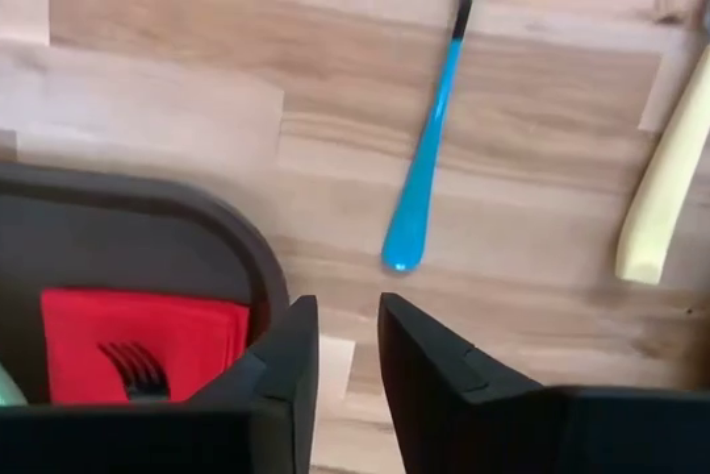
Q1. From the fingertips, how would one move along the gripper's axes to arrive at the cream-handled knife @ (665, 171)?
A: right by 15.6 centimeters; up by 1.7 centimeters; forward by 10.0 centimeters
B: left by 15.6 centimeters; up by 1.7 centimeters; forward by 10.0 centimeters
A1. A

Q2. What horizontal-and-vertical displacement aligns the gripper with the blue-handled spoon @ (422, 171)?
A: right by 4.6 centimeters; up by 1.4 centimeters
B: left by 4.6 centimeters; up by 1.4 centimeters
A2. A

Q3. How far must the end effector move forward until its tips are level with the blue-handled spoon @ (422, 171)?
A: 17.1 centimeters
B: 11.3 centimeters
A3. B

